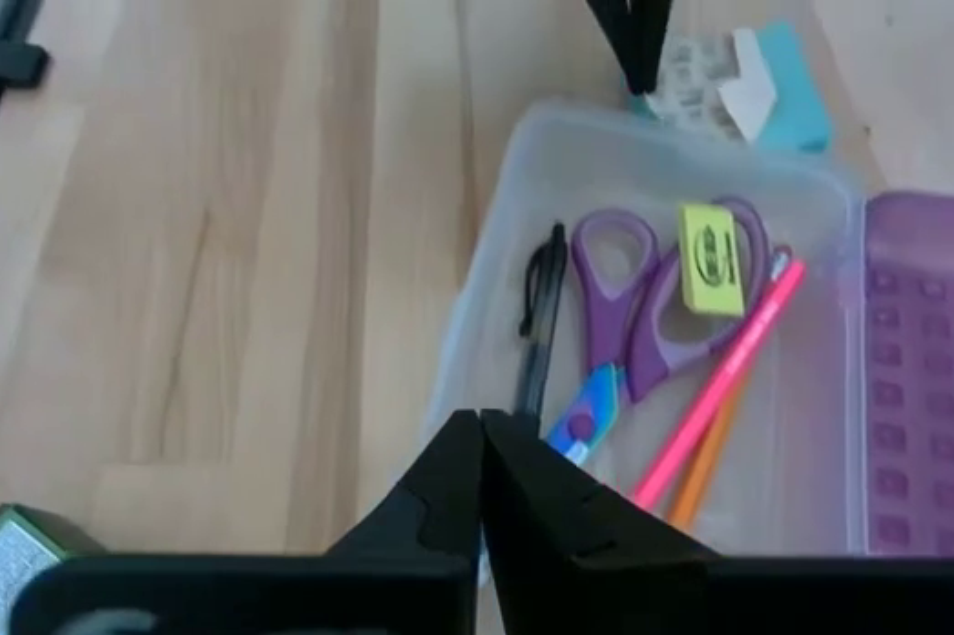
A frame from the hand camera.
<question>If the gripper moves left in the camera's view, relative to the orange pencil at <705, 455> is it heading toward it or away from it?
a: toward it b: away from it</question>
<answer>b: away from it</answer>
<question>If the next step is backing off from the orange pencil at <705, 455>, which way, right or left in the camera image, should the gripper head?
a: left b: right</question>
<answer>a: left</answer>
